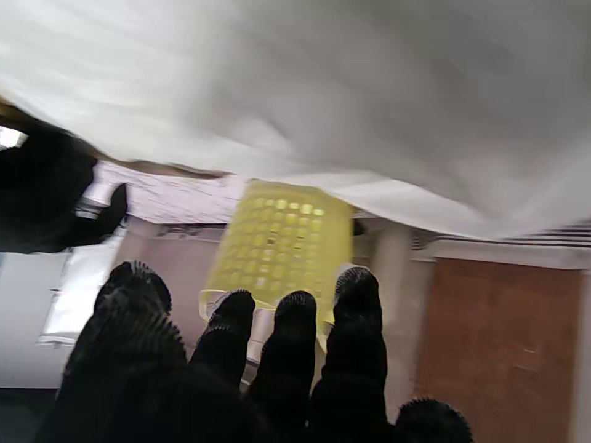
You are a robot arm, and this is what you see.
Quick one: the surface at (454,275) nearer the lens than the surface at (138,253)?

Yes.

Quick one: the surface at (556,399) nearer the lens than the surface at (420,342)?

Yes.

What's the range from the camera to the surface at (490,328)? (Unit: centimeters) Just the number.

44.6

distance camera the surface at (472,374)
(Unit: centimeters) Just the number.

43.8

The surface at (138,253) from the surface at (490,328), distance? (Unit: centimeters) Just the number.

90.1

